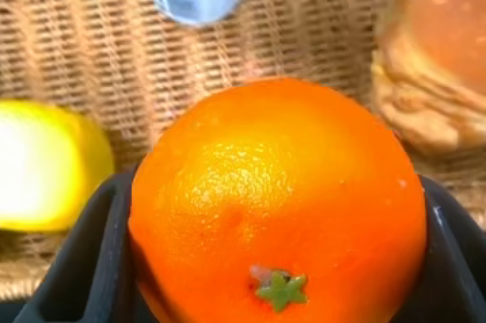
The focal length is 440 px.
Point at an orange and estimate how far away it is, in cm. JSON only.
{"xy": [277, 215], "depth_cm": 8.8}
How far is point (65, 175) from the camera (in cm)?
18.9
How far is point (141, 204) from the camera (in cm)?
9.9
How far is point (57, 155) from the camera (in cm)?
18.8
